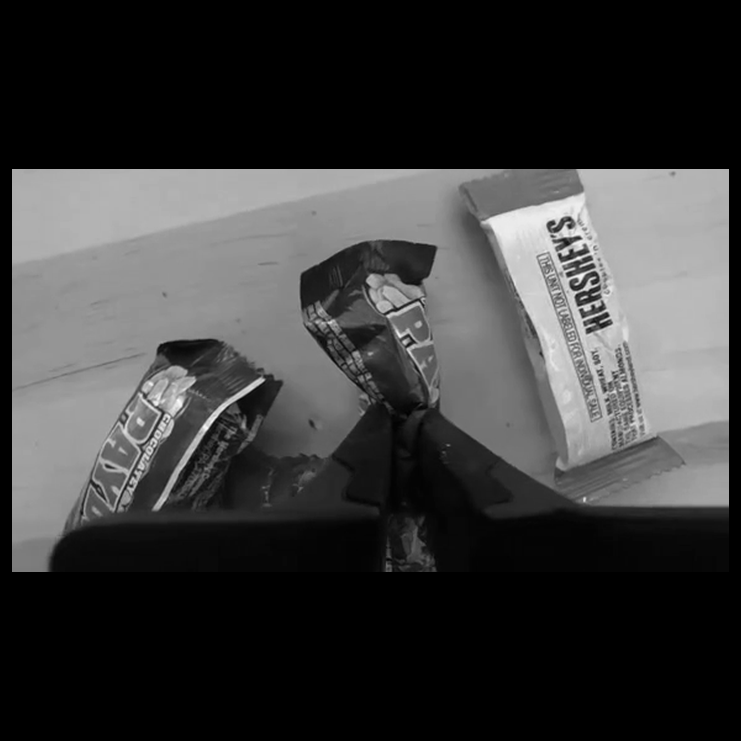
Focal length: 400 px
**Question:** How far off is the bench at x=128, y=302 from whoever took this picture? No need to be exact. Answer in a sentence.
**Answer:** The bench at x=128, y=302 is at a depth of 12 centimeters.

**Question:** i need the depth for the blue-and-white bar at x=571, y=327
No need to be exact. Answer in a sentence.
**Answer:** The blue-and-white bar at x=571, y=327 lies at roughly 10 centimeters from the camera.

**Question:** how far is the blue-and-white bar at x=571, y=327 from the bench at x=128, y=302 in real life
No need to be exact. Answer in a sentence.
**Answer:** The distance separating the bench at x=128, y=302 and the blue-and-white bar at x=571, y=327 is roughly 13 centimeters.

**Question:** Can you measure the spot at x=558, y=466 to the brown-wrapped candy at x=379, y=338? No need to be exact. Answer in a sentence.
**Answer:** The vector from the spot at x=558, y=466 to the brown-wrapped candy at x=379, y=338 has a length of 6 centimeters.

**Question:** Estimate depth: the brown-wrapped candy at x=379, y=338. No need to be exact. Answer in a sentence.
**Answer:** Measured from the camera, the brown-wrapped candy at x=379, y=338 is 9 centimeters away.

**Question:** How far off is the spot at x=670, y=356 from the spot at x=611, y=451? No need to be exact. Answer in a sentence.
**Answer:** The spot at x=611, y=451 and the spot at x=670, y=356 are 3 centimeters apart.

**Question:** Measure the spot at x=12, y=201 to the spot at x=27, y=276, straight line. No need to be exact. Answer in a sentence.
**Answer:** In the real scene, the spot at x=12, y=201 and the spot at x=27, y=276 are separated by 2 centimeters, point to point.

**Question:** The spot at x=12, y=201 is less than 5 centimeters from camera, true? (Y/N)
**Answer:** N

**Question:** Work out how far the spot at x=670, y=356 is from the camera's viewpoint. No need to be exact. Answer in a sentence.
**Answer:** The distance from the camera to the spot at x=670, y=356 comes out to 11 centimeters.

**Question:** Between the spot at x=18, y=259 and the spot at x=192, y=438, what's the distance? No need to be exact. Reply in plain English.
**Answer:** Straight-line distance, the spot at x=18, y=259 to the spot at x=192, y=438: 9 centimeters.

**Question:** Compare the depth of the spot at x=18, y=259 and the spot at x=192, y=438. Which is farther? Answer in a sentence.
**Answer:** Comparing how far the spot at x=18, y=259 and the spot at x=192, y=438 are from the camera, the farther is the spot at x=18, y=259.

